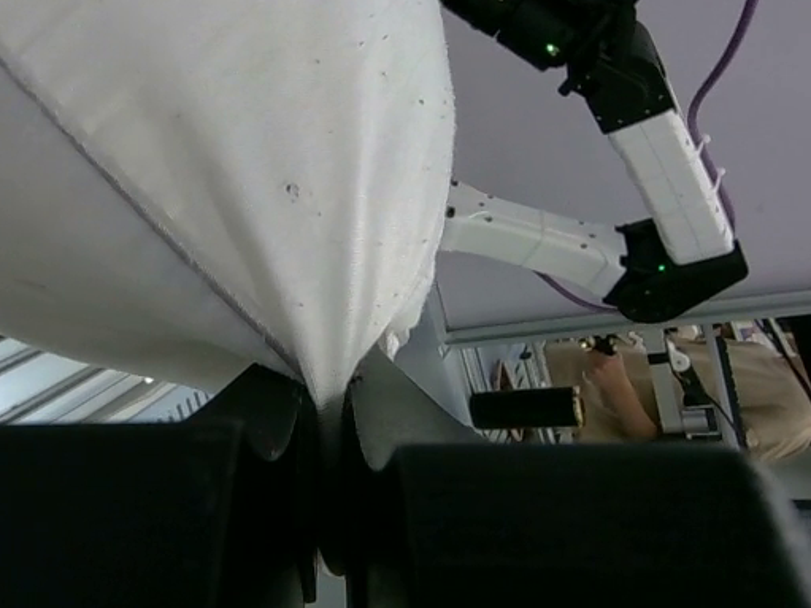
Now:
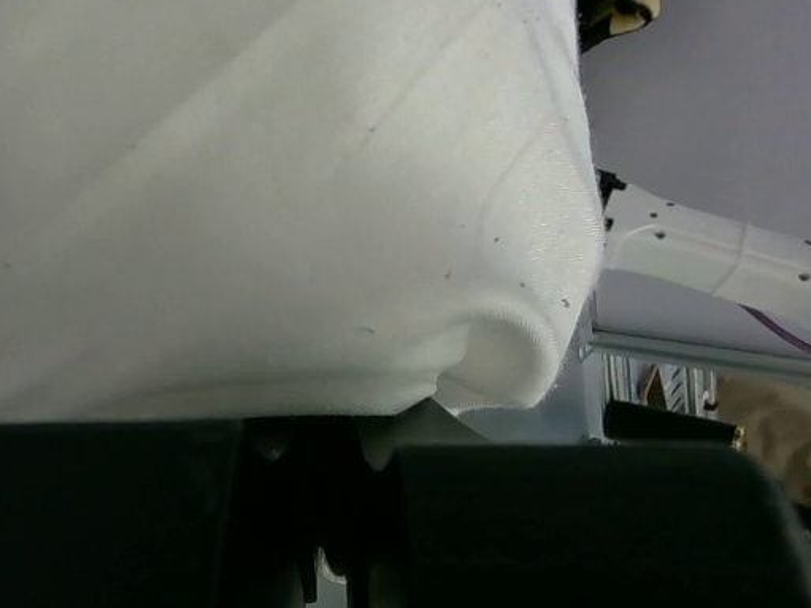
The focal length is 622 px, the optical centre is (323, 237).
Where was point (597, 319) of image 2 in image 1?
[447, 319]
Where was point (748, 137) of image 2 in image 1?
[525, 143]
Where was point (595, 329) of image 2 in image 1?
[448, 329]
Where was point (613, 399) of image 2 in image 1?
[474, 392]
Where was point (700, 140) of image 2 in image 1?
[492, 152]
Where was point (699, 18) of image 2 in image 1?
[470, 57]
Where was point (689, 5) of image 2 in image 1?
[461, 48]
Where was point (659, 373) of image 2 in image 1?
[503, 367]
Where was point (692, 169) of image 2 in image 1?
[491, 176]
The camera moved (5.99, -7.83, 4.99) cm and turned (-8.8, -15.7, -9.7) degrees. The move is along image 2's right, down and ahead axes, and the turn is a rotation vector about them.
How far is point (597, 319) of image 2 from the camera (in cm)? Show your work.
Match in image 1: (447, 319)
Lens distortion: small
Corrected for the turn = (447, 319) rotated by (8.8, 15.7, 9.7) degrees = (627, 263)
Shift in y = 263 - 319 = -56 px
Pixels from centre = 263 - 237 = 26 px
Depth = (focal length · move down - pixels from centre · move ahead) / shift = (622 · (-7.83) - 26 · 4.99) / (-56) = (-4870.26 - 129.74) / (-56) = -5000 / (-56) = 89.3 cm
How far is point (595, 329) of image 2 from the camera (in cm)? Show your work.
Match in image 1: (448, 329)
Lens distortion: small
Corrected for the turn = (448, 329) rotated by (8.8, 15.7, 9.7) degrees = (626, 273)
Shift in y = 273 - 329 = -56 px
Pixels from centre = 273 - 237 = 36 px
Depth = (focal length · move down - pixels from centre · move ahead) / shift = (622 · (-7.83) - 36 · 4.99) / (-56) = (-4870.26 - 179.64) / (-56) = -5049.9 / (-56) = 90.2 cm
